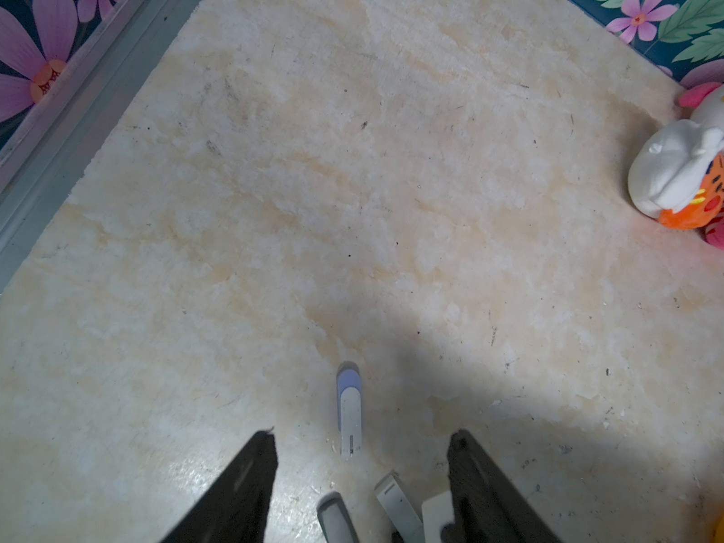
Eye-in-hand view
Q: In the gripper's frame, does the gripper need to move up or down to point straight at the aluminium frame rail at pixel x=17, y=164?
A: up
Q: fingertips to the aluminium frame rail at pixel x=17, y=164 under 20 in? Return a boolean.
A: true
